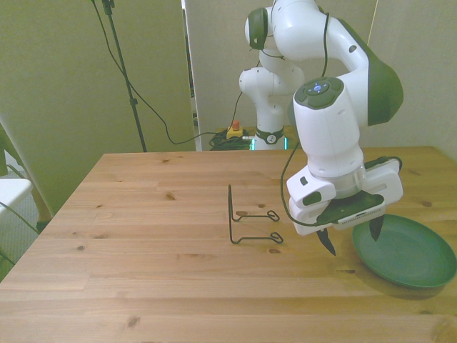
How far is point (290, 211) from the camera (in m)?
0.504
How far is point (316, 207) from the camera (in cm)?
49.0
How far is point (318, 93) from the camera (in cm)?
38.4
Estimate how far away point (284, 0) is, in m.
0.604
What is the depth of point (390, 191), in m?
0.481
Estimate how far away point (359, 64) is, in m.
0.484
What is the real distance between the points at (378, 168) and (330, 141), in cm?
14.0
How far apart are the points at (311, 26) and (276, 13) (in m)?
0.102
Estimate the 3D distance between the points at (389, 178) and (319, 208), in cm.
12.4
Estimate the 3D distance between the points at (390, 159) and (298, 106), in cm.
19.5
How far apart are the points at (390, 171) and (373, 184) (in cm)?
3.3
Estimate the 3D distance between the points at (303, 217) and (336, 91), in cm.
22.6
